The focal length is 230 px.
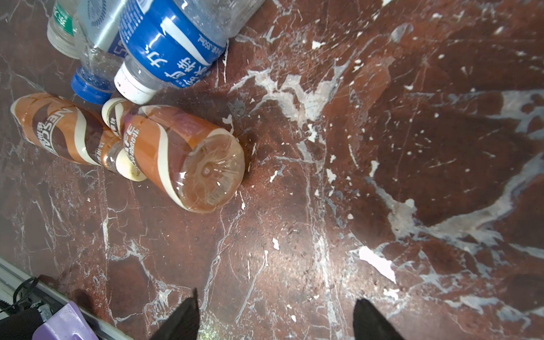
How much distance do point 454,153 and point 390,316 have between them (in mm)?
103

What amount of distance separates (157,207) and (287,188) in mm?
153

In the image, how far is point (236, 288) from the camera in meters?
0.20

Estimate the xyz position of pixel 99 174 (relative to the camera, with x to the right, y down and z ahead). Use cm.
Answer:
(-21.9, 0.6, 29.1)

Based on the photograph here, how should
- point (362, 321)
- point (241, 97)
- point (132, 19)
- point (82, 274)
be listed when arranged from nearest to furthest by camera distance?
point (362, 321) < point (132, 19) < point (241, 97) < point (82, 274)

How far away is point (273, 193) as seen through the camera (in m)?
0.18

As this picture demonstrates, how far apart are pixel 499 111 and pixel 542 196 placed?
0.04 meters

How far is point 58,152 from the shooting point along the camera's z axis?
23.3 cm

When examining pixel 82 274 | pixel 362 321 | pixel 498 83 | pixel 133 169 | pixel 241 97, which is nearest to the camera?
pixel 362 321

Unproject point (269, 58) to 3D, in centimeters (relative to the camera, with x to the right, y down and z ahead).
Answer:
(-0.2, -8.1, 18.1)

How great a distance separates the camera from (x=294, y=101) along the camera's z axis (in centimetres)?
17.2

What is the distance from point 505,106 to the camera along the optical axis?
120 millimetres

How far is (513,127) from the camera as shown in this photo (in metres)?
0.12

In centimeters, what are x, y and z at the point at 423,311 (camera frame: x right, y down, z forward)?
(9.3, 8.2, 13.7)

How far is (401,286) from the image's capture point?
14.2 cm

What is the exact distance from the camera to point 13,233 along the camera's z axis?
0.43 m

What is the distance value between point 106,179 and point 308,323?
0.912 feet

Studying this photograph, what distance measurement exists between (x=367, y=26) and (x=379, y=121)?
58mm

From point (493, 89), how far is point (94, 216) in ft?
1.33

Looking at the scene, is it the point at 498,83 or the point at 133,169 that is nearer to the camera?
the point at 498,83

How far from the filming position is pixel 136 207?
260mm

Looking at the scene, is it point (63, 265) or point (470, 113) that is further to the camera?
point (63, 265)

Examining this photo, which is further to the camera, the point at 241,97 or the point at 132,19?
the point at 241,97
